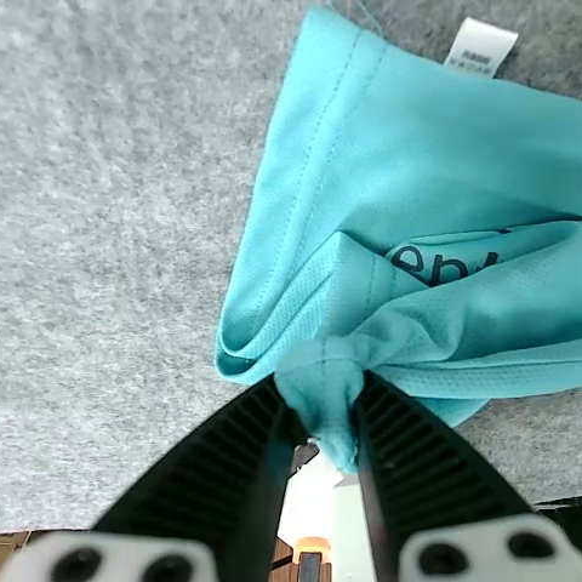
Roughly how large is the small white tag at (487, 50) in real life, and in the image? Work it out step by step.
Actual size ≈ 1.3 cm
Edges: (455, 40), (506, 56)
Apparent size = √((506 − 455)² + (56 − 40)²) = 53 px
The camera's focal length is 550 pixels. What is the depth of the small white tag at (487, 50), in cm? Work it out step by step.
Depth = focal length × actual size ÷ apparent size = 550 × 1.3 ÷ 53 = 13.5 cm
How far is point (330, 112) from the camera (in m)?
0.141
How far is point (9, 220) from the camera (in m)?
0.169
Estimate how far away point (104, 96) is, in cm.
14.5
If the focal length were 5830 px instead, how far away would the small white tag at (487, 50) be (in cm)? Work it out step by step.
Depth = focal length × actual size ÷ apparent size = 5830 × 1.3 ÷ 53 = 143.0 cm
